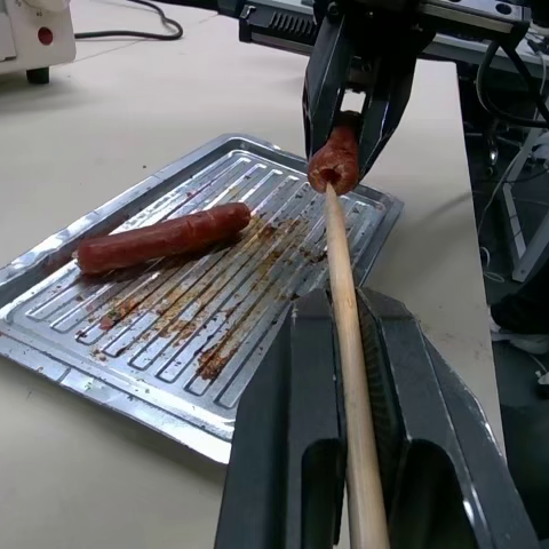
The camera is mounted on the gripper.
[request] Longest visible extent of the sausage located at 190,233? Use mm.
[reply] 86 mm, roughly.
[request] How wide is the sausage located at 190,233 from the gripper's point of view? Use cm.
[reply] Maybe 1.6 cm.
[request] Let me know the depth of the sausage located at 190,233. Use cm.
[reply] The camera is 21.7 cm from the sausage located at 190,233.
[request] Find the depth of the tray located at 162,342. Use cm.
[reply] Maybe 17.8 cm.
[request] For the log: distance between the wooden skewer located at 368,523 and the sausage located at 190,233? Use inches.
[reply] I get 7.0 in.
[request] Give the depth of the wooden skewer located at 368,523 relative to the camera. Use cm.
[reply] I'd estimate 6.1 cm.
